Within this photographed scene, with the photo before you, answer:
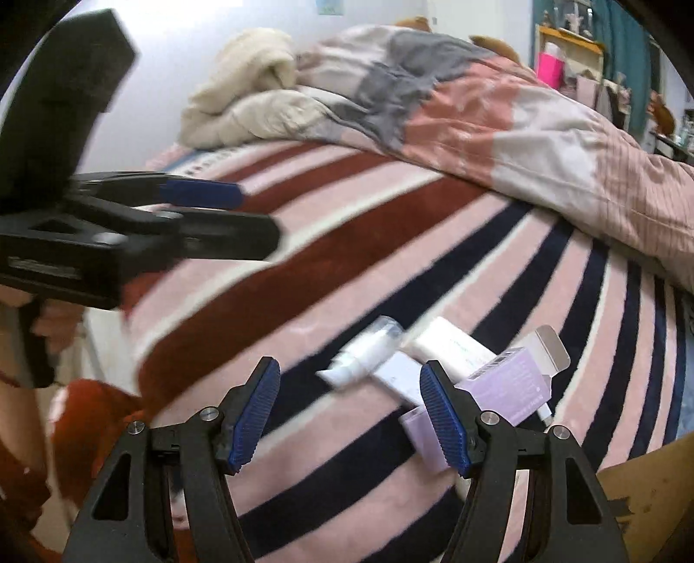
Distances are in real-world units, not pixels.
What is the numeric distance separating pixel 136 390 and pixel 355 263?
0.24m

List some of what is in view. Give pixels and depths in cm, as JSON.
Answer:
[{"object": "bottle", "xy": [365, 351], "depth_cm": 17.8}, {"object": "little box", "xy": [508, 390], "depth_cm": 12.2}]

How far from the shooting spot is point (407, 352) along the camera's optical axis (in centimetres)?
18.8

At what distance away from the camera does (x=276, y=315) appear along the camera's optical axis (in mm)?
213

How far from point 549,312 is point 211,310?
0.31 metres

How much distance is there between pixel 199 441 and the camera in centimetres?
6.1

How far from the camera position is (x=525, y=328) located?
188mm

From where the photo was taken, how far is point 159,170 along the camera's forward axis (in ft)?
1.69

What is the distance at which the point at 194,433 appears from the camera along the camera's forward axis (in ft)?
0.21

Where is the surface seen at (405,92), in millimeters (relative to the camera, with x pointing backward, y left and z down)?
(-368, -107, -364)

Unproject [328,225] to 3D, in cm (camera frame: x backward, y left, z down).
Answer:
(-28.3, 1.9, -7.6)

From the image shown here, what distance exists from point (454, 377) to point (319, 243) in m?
0.18

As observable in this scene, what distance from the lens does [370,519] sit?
0.12 metres

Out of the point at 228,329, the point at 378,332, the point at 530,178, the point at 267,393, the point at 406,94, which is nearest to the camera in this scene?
the point at 267,393

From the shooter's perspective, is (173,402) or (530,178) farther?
(530,178)

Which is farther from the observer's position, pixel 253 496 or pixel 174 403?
pixel 174 403

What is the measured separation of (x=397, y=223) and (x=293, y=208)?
12.7cm

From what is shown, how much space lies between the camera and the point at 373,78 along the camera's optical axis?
1.353 feet
